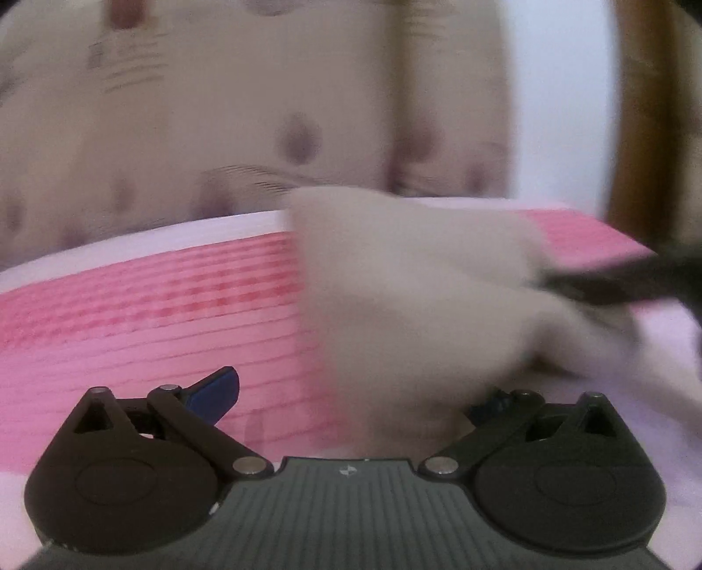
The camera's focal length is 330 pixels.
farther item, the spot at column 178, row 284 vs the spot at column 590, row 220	The spot at column 590, row 220.
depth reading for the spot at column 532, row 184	585 mm.
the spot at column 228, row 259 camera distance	325 mm.
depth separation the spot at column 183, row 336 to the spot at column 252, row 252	122 mm.
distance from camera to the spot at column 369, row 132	457 mm.
